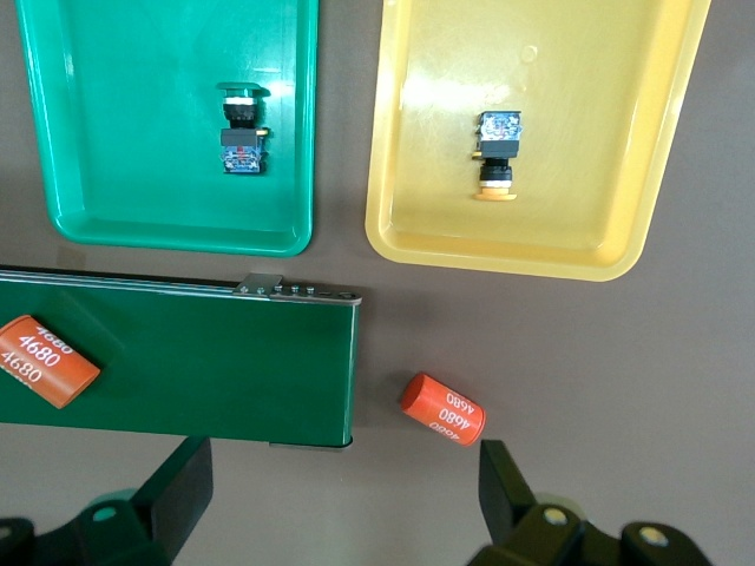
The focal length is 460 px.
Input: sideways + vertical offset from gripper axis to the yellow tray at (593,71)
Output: You'd move 8.1 in right and 8.8 in up.
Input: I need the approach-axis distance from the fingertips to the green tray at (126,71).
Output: Roughly 11.1 in ahead of the tips.
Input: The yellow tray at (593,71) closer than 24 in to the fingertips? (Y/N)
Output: Y
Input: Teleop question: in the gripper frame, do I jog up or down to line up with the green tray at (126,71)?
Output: It's up.
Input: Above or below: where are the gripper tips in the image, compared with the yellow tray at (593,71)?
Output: In the image, the gripper tips are below the yellow tray at (593,71).
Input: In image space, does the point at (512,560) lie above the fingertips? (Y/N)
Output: N.
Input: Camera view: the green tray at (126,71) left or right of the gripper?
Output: I'd say left.
